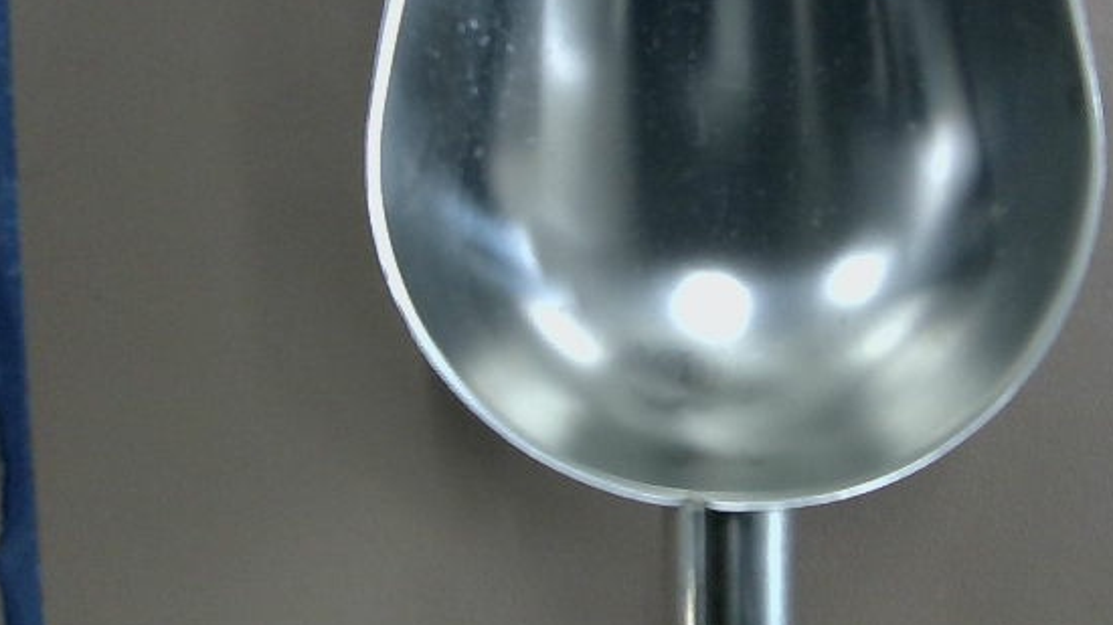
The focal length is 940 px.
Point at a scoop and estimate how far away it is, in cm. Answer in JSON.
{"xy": [735, 120], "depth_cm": 14.5}
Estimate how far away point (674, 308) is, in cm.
14.0
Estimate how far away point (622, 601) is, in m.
0.175
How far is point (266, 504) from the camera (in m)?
0.176
